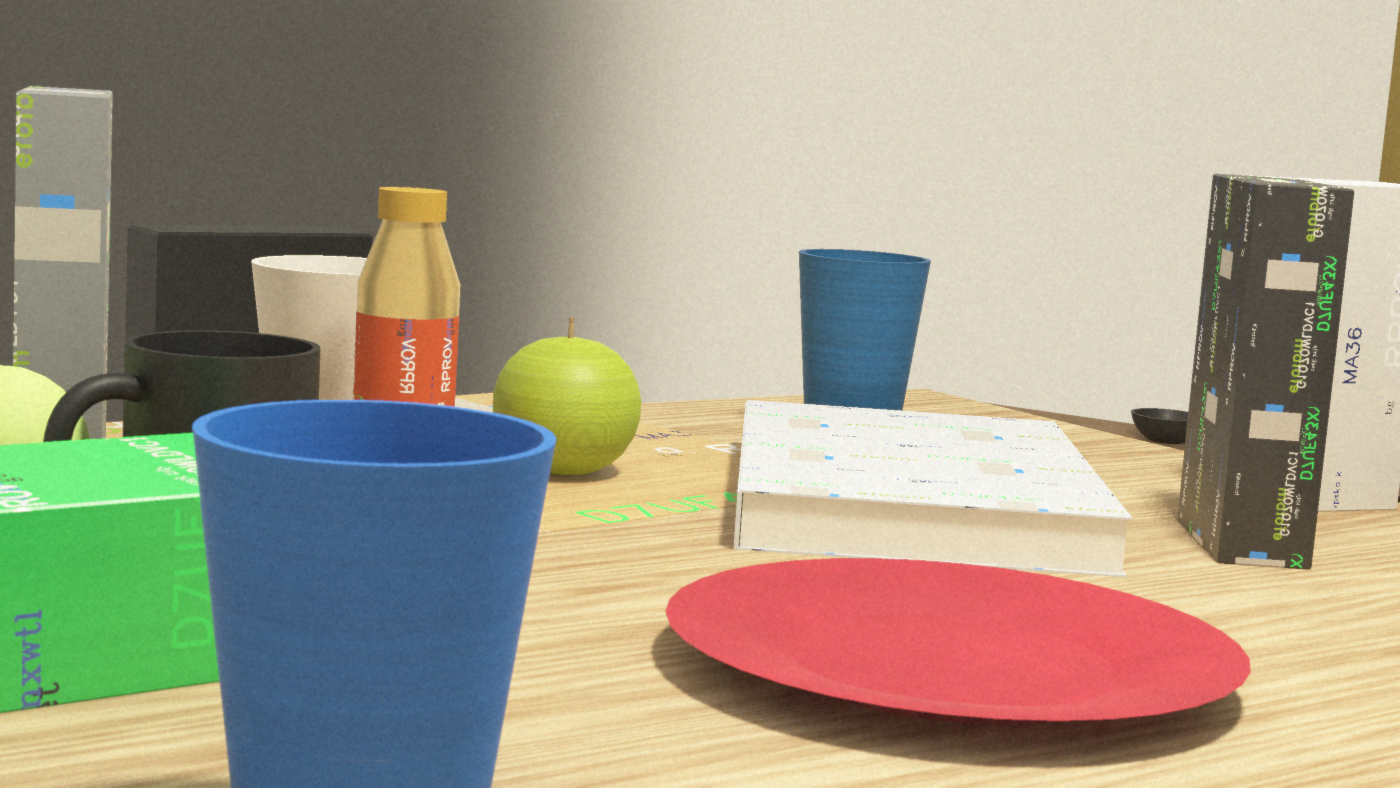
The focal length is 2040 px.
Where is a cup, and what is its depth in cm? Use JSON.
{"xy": [859, 325], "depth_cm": 108.9}
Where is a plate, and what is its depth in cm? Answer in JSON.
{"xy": [958, 640], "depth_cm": 72.1}
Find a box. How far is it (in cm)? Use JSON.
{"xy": [1264, 368], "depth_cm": 87.4}
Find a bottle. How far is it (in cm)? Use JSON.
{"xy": [408, 304], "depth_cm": 89.3}
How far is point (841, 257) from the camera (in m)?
1.147
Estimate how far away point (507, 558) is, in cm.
48.7
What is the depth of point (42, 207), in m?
0.848
